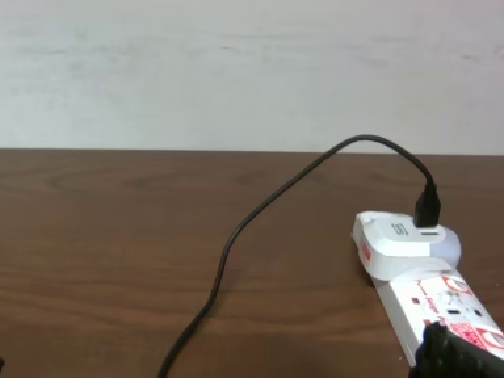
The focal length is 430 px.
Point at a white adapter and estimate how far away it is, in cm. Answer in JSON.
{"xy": [410, 256], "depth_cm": 32.0}
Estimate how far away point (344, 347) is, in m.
0.304
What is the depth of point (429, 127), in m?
0.583
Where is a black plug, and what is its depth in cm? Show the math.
Pixel: (427, 210)
Endpoints: (424, 227), (431, 183)
Apparent size = √((431 - 424)² + (227 - 183)²) = 45 px
True size ≈ 3.5 cm
Depth = focal length × true size / apparent size = 430 × 3.5 / 45 = 33.4 cm
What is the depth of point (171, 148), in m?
0.627
